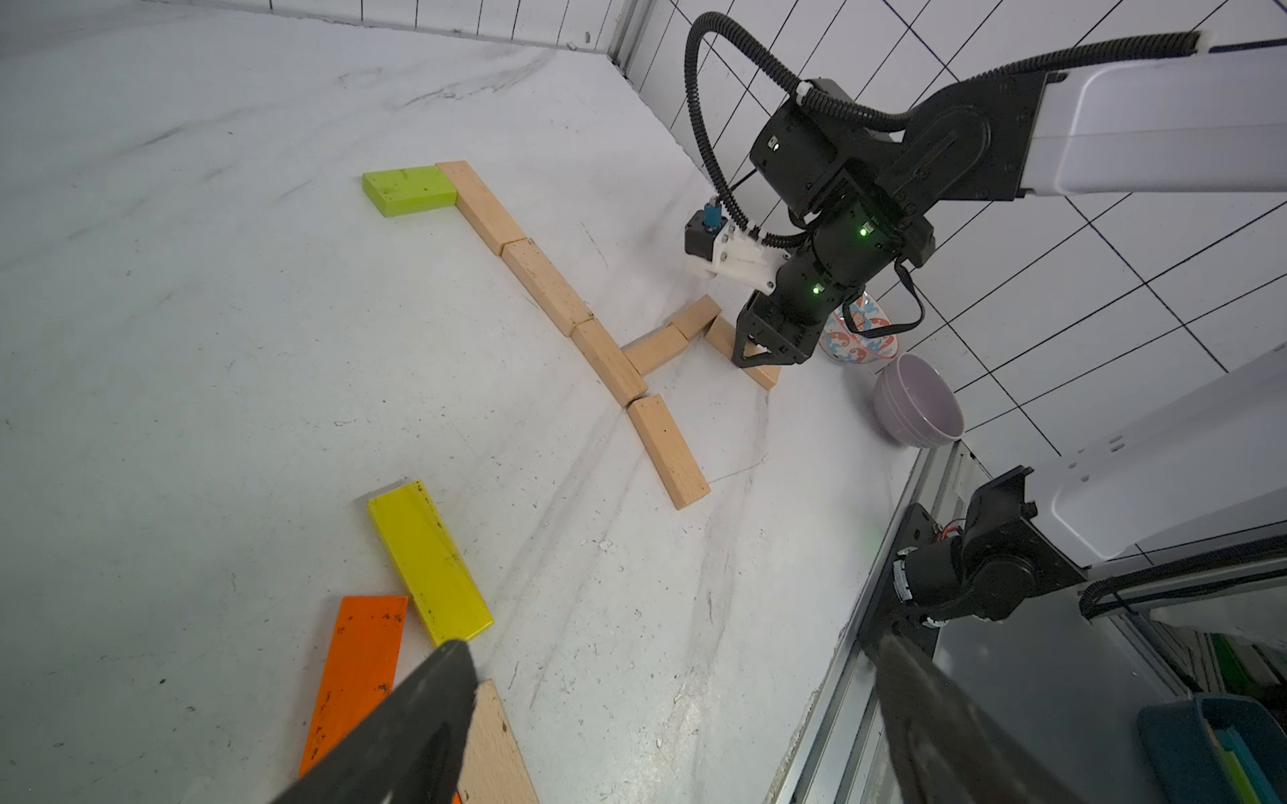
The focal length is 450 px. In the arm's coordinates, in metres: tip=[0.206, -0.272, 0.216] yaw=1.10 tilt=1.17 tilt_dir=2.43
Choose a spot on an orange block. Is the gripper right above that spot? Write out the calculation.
Orange block: pixel (364, 640)
Going straight down, the gripper lands at: (475, 720)
Error right in the image: about -0.061 m
Error up in the image: about 0.027 m
Image right, in the arm's axes = (cos(yaw), sin(yaw)) = (cos(1.10), sin(1.10)) = (0.454, 0.891)
Image up, in the arm's axes = (-sin(yaw), cos(yaw)) = (-0.891, 0.454)
Move = error right * image right + error up * image up = -0.061 * (0.454, 0.891) + 0.027 * (-0.891, 0.454) = (-0.052, -0.042) m
Goal = tip + move = (0.206, -0.272) + (-0.052, -0.042) = (0.154, -0.314) m
Length of the move = sqrt((-0.052)^2 + (-0.042)^2) = 0.067 m
Lined up (within 0.02 m)? 0.067 >= 0.02, so no
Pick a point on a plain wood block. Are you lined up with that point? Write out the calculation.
Plain wood block: pixel (686, 484)
Going straight down, the gripper lands at: (475, 720)
Error right in the image: about 0.122 m
Error up in the image: about 0.150 m
Image right, in the arm's axes = (cos(yaw), sin(yaw)) = (cos(1.10), sin(1.10)) = (0.454, 0.891)
Image up, in the arm's axes = (-sin(yaw), cos(yaw)) = (-0.891, 0.454)
Move = error right * image right + error up * image up = 0.122 * (0.454, 0.891) + 0.150 * (-0.891, 0.454) = (-0.078, 0.177) m
Goal = tip + move = (0.206, -0.272) + (-0.078, 0.177) = (0.128, -0.095) m
Length of the move = sqrt((-0.078)^2 + 0.177^2) = 0.193 m
Lined up (within 0.02 m)? 0.193 >= 0.02, so no
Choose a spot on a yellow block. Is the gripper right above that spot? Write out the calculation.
Yellow block: pixel (453, 612)
Going straight down, the gripper lands at: (475, 720)
Error right in the image: about -0.024 m
Error up in the image: about 0.044 m
Image right, in the arm's axes = (cos(yaw), sin(yaw)) = (cos(1.10), sin(1.10)) = (0.454, 0.891)
Image up, in the arm's axes = (-sin(yaw), cos(yaw)) = (-0.891, 0.454)
Move = error right * image right + error up * image up = -0.024 * (0.454, 0.891) + 0.044 * (-0.891, 0.454) = (-0.050, -0.001) m
Goal = tip + move = (0.206, -0.272) + (-0.050, -0.001) = (0.156, -0.273) m
Length of the move = sqrt((-0.050)^2 + (-0.001)^2) = 0.050 m
Lined up (within 0.02 m)? 0.050 >= 0.02, so no
